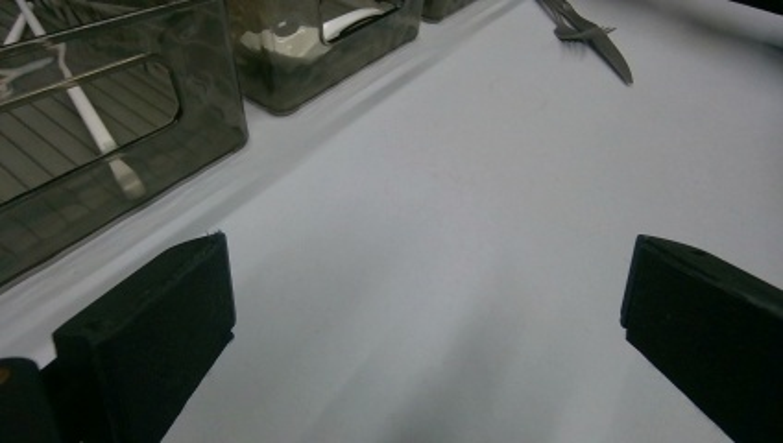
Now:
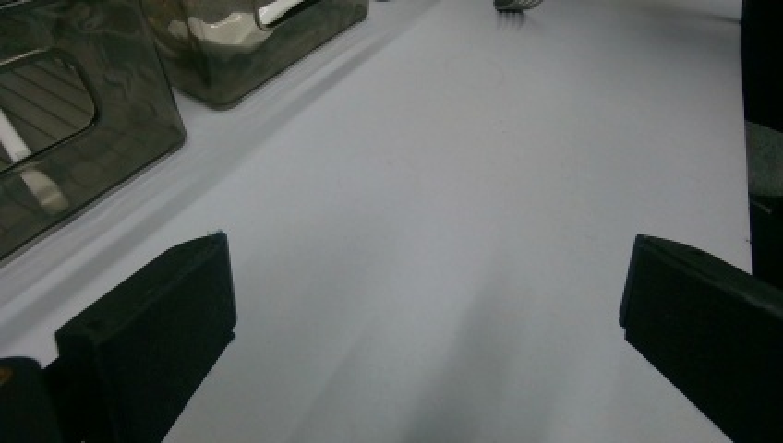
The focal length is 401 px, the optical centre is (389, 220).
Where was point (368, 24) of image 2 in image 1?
[418, 44]
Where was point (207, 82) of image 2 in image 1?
[270, 90]
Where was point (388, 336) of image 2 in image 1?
[426, 336]
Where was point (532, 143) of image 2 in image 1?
[573, 165]
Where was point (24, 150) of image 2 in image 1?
[111, 141]
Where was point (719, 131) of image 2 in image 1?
[767, 166]
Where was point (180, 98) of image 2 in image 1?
[246, 103]
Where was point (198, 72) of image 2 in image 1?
[263, 81]
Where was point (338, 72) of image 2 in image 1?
[389, 87]
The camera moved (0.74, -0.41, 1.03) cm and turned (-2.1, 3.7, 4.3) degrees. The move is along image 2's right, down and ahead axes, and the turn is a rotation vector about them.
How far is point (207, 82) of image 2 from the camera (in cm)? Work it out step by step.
In image 1: (270, 90)
Lens distortion: small
Corrected for the turn = (270, 90) rotated by (2.1, -3.7, -4.3) degrees = (229, 81)
Shift in x = 229 - 207 = 22 px
Pixels from centre = 229 - 389 = -160 px
Depth = (focal length * move right - pixels from centre * move ahead) / shift = (401 * 0.74 - (-160) * 1.03) / 22 = (296.74 - (-164.8)) / 22 = 461.54 / 22 = 21.0 cm
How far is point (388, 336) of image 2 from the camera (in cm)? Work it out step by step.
In image 1: (426, 336)
Lens distortion: small
Corrected for the turn = (426, 336) rotated by (2.1, -3.7, -4.3) degrees = (408, 318)
Shift in x = 408 - 388 = 20 px
Pixels from centre = 408 - 389 = 19 px
Depth = (focal length * move right - pixels from centre * move ahead) / shift = (401 * 0.74 - 19 * 1.03) / 20 = (296.74 - 19.57) / 20 = 277.17 / 20 = 13.9 cm
